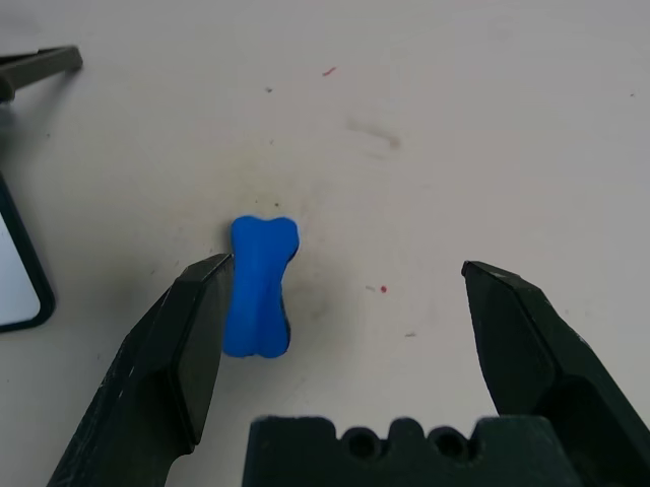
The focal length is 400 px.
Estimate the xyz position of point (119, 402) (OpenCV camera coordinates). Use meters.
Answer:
(-0.033, 0.026, 0.065)

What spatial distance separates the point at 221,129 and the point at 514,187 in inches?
6.47

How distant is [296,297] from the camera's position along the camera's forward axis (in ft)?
0.630

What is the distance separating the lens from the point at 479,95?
23.2cm

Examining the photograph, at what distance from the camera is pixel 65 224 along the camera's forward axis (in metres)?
0.208

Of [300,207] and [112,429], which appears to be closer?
[112,429]

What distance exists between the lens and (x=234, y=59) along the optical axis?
24.6 centimetres

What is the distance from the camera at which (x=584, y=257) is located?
0.196m

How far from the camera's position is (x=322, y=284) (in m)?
0.194

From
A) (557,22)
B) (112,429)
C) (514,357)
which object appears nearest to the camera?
(112,429)

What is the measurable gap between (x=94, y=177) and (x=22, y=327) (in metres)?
0.084

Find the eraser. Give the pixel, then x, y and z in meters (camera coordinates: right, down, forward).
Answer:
(260, 287), at (-0.026, 0.020, 0.179)

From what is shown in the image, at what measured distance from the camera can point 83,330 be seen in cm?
19.0

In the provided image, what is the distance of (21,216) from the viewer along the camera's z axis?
21.0 centimetres

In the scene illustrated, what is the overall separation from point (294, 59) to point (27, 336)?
209 mm

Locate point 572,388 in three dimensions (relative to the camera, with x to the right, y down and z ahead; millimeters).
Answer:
(49, 28, 76)

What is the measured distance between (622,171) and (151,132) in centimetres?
26.2
